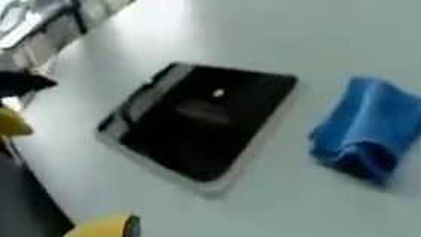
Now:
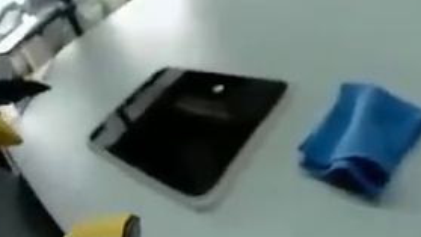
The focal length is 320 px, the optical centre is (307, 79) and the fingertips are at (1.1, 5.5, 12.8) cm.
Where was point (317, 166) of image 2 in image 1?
[327, 154]
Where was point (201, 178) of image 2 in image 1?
[210, 166]
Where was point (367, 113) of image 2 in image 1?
[375, 104]
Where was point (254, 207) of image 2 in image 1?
[264, 193]
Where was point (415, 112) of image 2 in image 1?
out of view
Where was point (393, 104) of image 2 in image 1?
[399, 97]
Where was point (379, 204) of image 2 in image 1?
[387, 189]
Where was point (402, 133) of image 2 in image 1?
[409, 122]
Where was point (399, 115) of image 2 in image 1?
[405, 106]
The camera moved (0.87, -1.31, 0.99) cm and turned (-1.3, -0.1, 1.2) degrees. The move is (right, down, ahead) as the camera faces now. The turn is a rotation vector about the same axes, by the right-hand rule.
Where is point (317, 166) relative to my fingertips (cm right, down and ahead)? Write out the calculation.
In image 1: (327, 154)
Lens distortion: small
With the camera's turn undone = (327, 154) rotated by (1.3, 0.1, -1.2) degrees = (329, 146)
Disparity in y = 146 - 166 = -20 px
Pixels from centre = 146 - 79 = 67 px
Depth = (focal length * move down - pixels from centre * move ahead) / disparity = (320 * (-1.31) - 67 * 0.99) / (-20) = (-419.2 - 66.33) / (-20) = -485.53 / (-20) = 24.3 cm
Right of the camera: about 0.8 cm
Down from the camera: about 6.8 cm
From the fingertips = (right, down, depth) - fingertips = (0.8, 6.8, 24.3) - (1.1, 5.5, 12.8) = (-0.3, 1.3, 11.5) cm
Would closing now pinch that exact spot? no
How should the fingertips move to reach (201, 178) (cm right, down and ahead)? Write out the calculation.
In image 1: (210, 166)
Lens distortion: too large to triangulate
Depth: about 24.7 cm
Right of the camera: about -8.9 cm
Down from the camera: about 8.3 cm
From the fingertips = (right, down, depth) - fingertips = (-8.9, 8.3, 24.7) - (1.1, 5.5, 12.8) = (-10.0, 2.8, 11.9) cm
Would closing now pinch that exact spot? no
